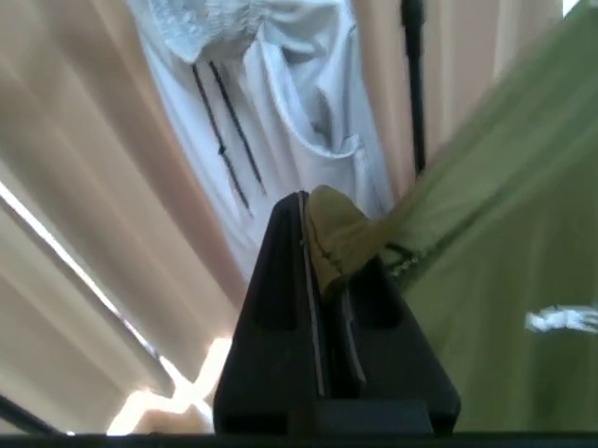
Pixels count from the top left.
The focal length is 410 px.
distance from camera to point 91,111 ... 623 mm
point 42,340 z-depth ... 785 mm
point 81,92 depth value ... 602 mm
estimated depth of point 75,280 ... 752 mm
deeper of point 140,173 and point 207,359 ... Point 207,359
